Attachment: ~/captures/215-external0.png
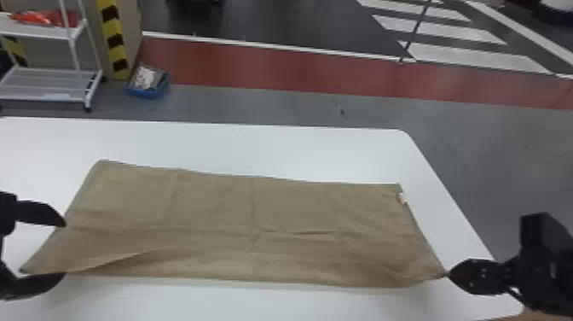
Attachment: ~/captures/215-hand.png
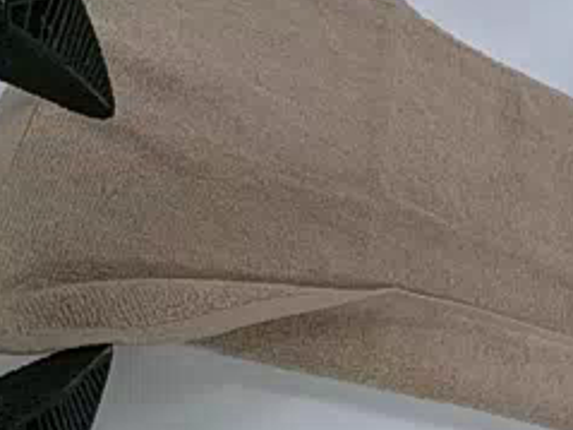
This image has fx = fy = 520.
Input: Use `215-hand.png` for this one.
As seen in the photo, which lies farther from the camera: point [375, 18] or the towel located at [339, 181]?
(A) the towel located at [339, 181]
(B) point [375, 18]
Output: (B)
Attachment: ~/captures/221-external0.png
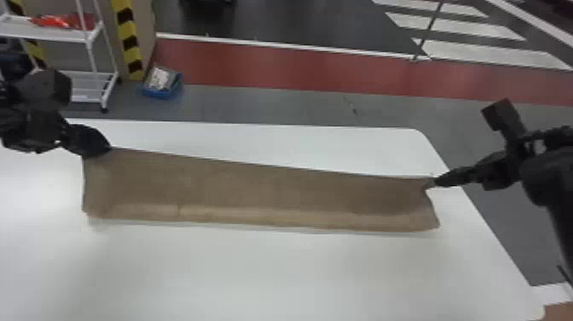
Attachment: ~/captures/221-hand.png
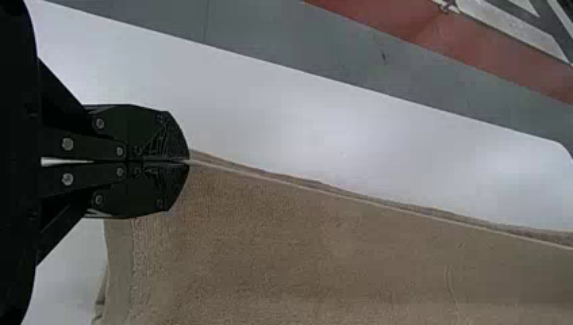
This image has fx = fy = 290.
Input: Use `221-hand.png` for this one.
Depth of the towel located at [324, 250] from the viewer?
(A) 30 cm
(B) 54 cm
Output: (A)
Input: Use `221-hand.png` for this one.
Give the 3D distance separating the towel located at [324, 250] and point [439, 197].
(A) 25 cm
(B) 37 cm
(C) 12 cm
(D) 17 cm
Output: (A)
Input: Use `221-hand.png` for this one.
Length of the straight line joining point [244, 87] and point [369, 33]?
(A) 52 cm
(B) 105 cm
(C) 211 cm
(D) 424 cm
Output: (C)
